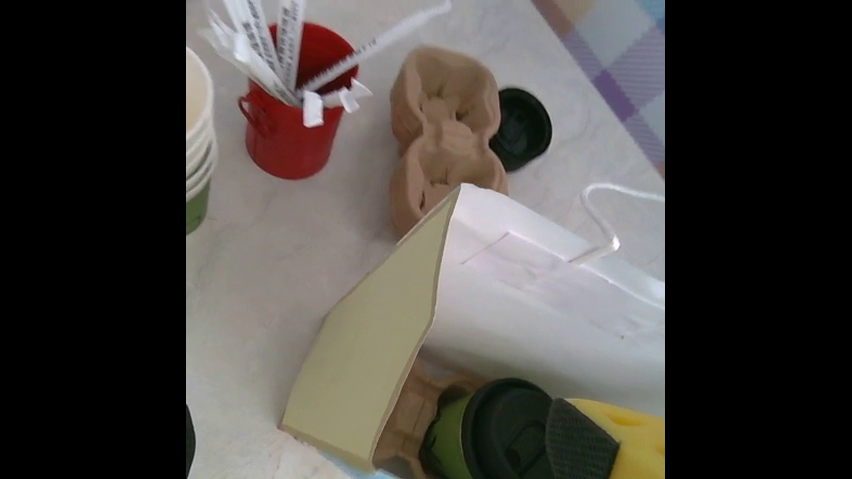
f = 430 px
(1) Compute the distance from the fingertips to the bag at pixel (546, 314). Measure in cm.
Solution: 18.0cm away.
